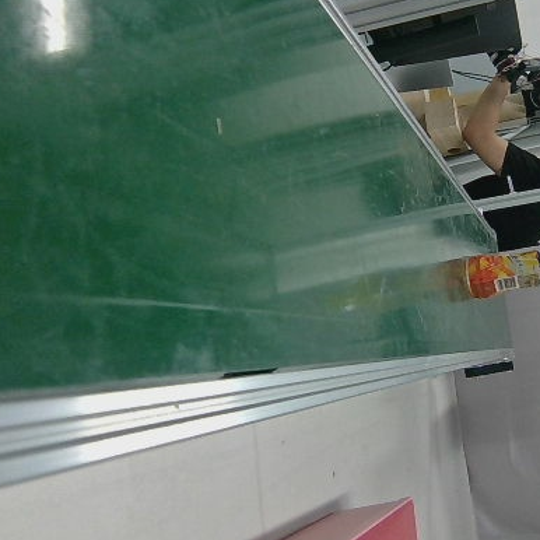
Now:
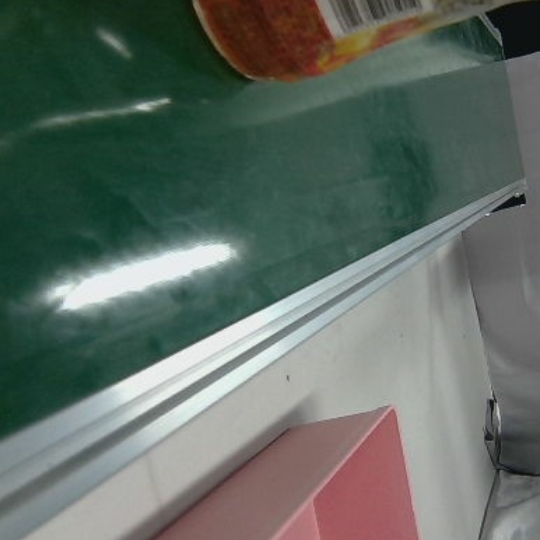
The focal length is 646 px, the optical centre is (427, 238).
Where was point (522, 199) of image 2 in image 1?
[509, 366]
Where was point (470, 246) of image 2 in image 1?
[464, 410]
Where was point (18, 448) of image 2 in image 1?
[352, 365]
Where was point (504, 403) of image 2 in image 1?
out of view
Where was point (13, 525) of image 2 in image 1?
[351, 388]
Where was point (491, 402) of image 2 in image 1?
out of view
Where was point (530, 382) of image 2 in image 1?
out of view
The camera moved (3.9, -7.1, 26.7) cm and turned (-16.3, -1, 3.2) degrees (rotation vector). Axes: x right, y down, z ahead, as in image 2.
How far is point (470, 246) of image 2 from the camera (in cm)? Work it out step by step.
In image 1: (464, 410)
Lens distortion: small
Corrected for the turn = (464, 410) rotated by (16.3, 1, -3.2) degrees = (478, 220)
Disparity in y = 220 - 246 = -26 px
Pixels from centre = 220 - 238 = -18 px
Depth = (focal length * move down - pixels from centre * move ahead) / disparity = (646 * (-7.1) - (-18) * 26.7) / (-26) = (-4586.6 - (-480.6)) / (-26) = -4106 / (-26) = 157.9 cm
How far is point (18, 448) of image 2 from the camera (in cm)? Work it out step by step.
In image 1: (352, 365)
Lens distortion: small
Corrected for the turn = (352, 365) rotated by (16.3, 1, -3.2) degrees = (367, 183)
Disparity in x = 367 - 18 = 349 px
Pixels from centre = 367 - 427 = -60 px
Depth = (focal length * move right - pixels from centre * move ahead) / disparity = (646 * 3.9 - (-60) * 26.7) / 349 = (2519.4 - (-1602)) / 349 = 4121.4 / 349 = 11.8 cm
